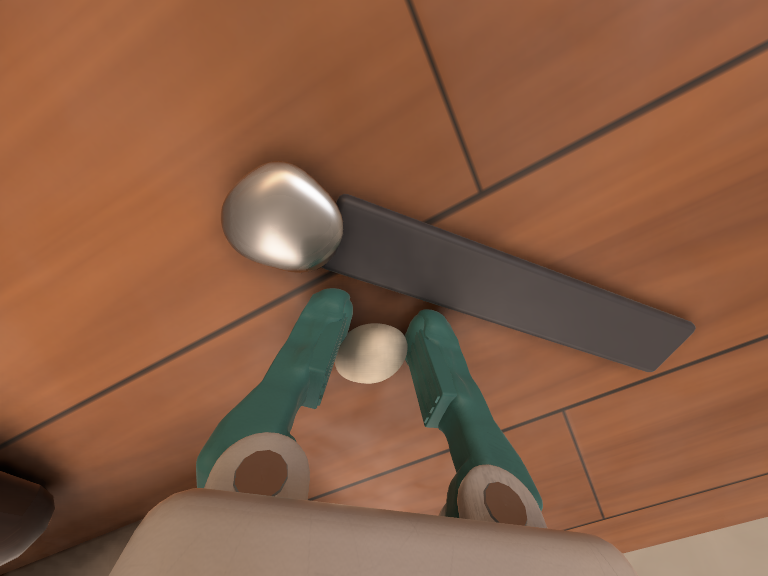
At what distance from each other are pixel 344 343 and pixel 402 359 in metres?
0.02

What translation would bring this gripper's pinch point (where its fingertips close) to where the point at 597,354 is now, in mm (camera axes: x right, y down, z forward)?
(94, 14, 7)

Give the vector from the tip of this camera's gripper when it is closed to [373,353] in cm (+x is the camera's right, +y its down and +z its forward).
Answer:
(-0.1, 0.9, -1.6)

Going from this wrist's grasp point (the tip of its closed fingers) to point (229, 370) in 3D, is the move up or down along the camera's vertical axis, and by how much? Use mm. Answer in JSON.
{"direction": "down", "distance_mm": 22}

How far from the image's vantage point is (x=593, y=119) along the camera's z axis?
9.3 centimetres

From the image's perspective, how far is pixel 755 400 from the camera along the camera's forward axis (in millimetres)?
153

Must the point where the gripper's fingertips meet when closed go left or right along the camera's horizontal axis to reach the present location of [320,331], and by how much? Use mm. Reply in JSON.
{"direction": "left", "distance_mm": 18}

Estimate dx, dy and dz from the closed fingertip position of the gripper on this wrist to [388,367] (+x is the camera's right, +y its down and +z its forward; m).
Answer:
(0.004, 0.014, -0.014)

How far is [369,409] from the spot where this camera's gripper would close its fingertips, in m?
0.05

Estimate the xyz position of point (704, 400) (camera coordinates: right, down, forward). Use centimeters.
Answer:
(16.1, 5.7, 15.2)

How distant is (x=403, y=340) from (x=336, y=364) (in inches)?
1.11

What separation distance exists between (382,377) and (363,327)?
0.02m

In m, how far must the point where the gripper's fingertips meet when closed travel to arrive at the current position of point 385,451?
0.09

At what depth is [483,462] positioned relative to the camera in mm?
74

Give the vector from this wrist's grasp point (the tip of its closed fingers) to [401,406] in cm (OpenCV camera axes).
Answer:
(1.1, 4.4, 2.6)

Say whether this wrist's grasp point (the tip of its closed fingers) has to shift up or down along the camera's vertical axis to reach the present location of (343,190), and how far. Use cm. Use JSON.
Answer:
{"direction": "up", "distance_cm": 4.7}

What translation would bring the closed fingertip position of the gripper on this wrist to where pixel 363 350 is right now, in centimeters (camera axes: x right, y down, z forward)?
(-0.5, 0.8, -1.5)

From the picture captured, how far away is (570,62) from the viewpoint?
0.284ft

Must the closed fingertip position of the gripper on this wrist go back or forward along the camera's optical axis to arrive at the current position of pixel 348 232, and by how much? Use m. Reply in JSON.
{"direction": "back", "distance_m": 0.021}

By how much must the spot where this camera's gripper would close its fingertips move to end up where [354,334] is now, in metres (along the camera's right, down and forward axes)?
(-0.009, 0.003, -0.009)
